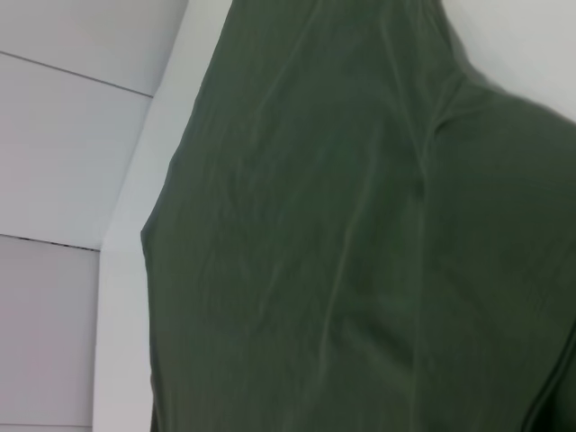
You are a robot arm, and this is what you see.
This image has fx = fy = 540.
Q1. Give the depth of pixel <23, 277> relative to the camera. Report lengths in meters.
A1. about 1.112 meters

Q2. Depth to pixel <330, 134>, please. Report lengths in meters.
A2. about 0.373 meters

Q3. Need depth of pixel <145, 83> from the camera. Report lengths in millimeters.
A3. about 977 millimeters

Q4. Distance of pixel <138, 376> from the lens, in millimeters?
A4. about 740 millimeters

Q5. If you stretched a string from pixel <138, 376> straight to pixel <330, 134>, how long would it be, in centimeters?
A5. about 51.4 centimeters

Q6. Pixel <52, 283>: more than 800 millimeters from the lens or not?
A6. yes

